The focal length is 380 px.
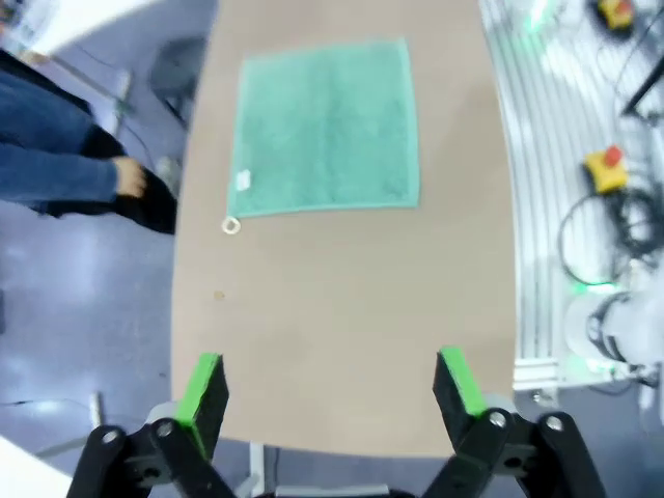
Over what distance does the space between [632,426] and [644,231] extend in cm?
116.0

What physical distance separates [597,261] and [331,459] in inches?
47.00

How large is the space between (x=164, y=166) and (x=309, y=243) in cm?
149.4

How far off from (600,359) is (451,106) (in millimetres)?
538

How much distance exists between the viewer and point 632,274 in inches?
21.74

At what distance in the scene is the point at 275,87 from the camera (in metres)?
0.682

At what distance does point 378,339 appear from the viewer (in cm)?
57.5

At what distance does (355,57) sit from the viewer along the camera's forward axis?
65.6 cm

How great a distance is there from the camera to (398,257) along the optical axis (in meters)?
0.586

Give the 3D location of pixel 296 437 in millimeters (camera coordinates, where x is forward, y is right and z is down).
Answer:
(582, -58, 304)

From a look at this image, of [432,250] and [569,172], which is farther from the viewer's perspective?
[569,172]

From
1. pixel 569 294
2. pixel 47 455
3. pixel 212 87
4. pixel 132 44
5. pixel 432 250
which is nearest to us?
pixel 432 250

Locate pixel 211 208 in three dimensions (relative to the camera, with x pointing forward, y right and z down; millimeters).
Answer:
(671, -222, -89)

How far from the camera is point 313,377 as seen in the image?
589 millimetres

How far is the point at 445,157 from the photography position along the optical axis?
23.31 inches

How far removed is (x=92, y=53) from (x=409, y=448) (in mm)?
3081

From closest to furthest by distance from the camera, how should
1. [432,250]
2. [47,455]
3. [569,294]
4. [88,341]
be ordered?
[432,250] → [569,294] → [47,455] → [88,341]

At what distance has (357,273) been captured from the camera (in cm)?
59.6

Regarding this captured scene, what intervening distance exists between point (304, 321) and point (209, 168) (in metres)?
0.344

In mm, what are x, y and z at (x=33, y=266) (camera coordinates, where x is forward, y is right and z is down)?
(1944, -1966, 67)

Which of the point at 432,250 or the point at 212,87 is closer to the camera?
the point at 432,250

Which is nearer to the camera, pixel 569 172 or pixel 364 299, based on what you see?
pixel 364 299

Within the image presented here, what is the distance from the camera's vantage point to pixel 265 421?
59.7cm
